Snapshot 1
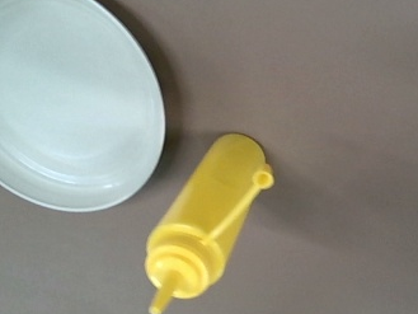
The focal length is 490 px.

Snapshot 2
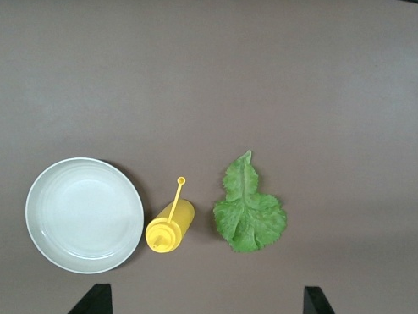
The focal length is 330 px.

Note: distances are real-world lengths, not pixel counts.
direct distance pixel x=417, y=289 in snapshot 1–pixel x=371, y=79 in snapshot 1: 0.198 metres
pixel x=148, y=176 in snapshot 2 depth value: 0.565 metres
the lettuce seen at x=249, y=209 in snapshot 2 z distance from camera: 0.536 metres
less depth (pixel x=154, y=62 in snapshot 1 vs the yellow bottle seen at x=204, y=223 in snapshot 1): the yellow bottle seen at x=204, y=223 in snapshot 1
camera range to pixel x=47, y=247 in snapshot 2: 0.568 metres
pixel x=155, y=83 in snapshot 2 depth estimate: 0.554 metres
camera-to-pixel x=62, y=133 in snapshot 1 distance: 0.441 metres
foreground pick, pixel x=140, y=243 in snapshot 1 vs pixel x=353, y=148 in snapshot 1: pixel x=353, y=148 in snapshot 1
